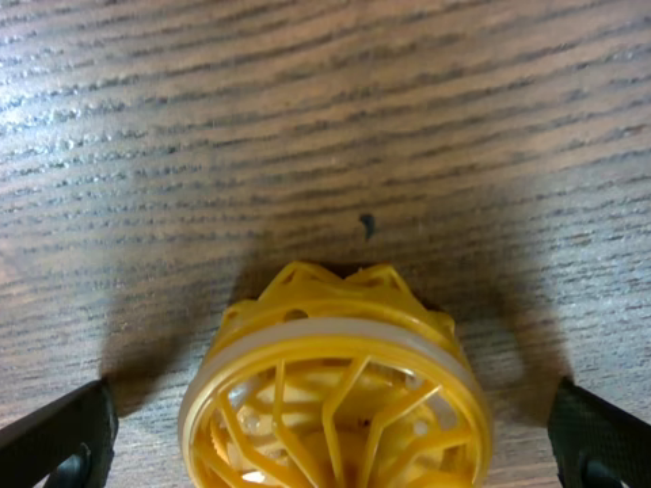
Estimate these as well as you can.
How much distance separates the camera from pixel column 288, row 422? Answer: 2.6 inches.
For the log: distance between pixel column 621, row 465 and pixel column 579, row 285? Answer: 1.2 inches.
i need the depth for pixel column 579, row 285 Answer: 3.2 inches.
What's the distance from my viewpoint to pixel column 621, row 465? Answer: 2.8 inches.
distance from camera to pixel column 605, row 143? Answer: 2.8 inches.
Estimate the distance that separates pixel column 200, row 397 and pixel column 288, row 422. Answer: 0.5 inches.
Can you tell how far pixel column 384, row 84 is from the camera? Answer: 2.7 inches.
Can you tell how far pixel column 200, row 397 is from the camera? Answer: 2.6 inches.
